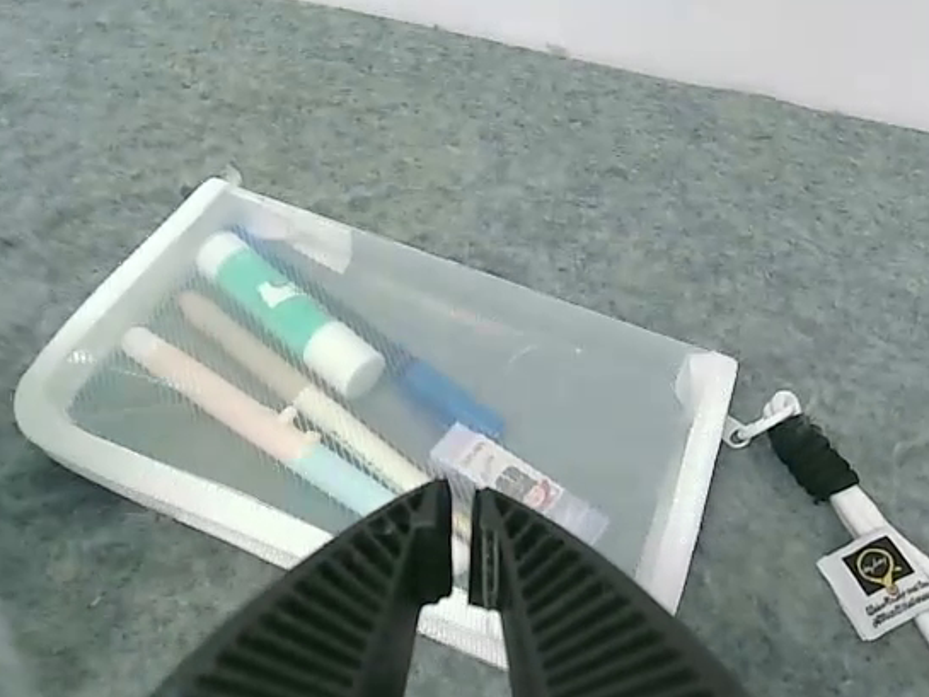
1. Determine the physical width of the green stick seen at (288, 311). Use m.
I'd estimate 0.021 meters.
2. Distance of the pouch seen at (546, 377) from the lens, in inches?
I'd estimate 11.4 inches.
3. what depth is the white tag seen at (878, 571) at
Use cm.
Close to 25.4 centimeters.
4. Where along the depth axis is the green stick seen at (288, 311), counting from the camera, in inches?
The green stick seen at (288, 311) sits about 11.4 inches away.
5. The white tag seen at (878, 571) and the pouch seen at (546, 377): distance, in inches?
I get 5.1 inches.
